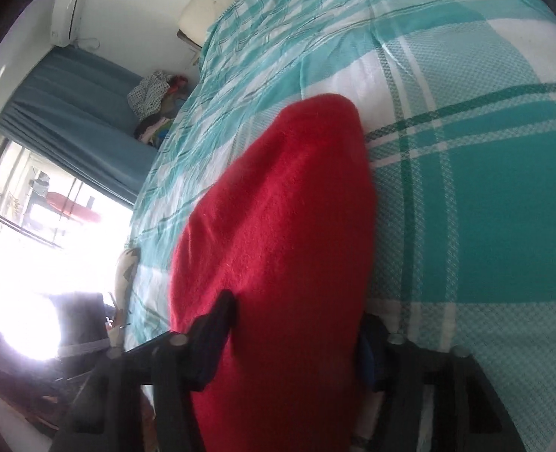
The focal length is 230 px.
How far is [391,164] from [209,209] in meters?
0.117

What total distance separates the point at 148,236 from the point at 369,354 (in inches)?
22.93

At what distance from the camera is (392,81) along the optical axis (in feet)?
0.350

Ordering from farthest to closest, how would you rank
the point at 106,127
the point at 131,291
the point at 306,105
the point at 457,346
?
the point at 106,127 → the point at 131,291 → the point at 306,105 → the point at 457,346

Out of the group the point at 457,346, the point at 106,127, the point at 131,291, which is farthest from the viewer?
the point at 106,127

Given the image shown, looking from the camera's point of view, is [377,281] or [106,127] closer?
[377,281]

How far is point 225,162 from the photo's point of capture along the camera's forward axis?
0.235 metres

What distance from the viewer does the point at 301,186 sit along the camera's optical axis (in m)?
0.097

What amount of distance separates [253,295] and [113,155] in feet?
6.440

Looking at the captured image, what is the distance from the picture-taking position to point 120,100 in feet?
5.161

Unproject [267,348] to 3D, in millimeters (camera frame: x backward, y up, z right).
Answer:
(-82, -48, -4)

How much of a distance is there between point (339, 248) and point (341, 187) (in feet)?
0.084

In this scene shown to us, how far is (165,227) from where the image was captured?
1.229 feet

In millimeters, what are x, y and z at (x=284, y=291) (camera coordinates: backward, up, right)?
(-87, -25, 2)

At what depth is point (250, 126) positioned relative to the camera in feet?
0.740

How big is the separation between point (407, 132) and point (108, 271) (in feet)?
9.597

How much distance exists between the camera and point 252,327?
8.9 centimetres

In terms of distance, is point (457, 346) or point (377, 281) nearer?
point (457, 346)

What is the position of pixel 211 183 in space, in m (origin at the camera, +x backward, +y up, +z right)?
(-0.245, 0.047, -0.074)

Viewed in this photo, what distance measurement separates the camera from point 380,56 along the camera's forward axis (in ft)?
0.388

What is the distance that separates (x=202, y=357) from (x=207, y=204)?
0.369 ft

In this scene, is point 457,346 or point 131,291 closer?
point 457,346

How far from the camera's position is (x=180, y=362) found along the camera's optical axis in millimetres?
63
